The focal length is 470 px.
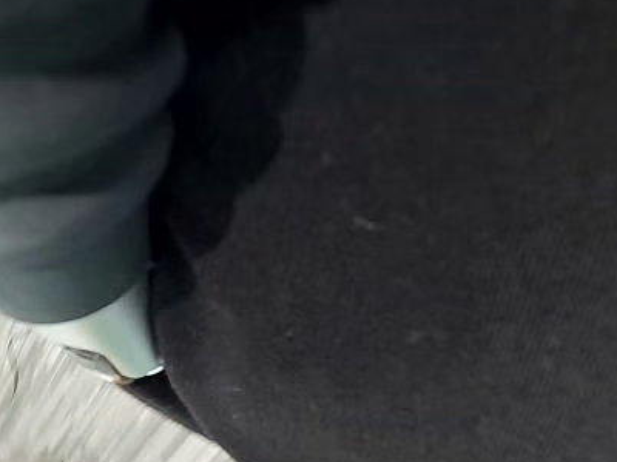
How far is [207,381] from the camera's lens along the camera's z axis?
8.5 centimetres

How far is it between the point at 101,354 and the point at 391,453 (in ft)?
0.192

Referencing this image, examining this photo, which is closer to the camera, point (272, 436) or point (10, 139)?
point (10, 139)

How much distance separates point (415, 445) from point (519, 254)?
1.37 inches

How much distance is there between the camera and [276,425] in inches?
3.27

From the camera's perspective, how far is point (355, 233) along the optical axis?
0.247ft

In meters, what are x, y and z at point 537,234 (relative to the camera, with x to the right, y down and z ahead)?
(0.033, 0.001, 0.073)

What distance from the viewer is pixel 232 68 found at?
78 millimetres

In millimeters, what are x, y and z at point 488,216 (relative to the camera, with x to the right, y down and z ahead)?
(26, -2, 74)

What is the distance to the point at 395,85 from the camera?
7.4 cm

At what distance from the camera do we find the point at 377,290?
75 mm

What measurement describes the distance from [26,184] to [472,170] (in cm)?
6.5

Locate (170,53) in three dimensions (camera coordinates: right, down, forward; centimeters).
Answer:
(-2.0, -2.5, 7.0)

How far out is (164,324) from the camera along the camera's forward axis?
0.085 m

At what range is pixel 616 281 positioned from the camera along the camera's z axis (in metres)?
0.072

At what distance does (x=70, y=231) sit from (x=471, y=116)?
63 mm

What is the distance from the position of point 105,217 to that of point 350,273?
0.134 feet

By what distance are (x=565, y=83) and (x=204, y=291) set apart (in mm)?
59

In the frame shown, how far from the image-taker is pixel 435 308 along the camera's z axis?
76 mm
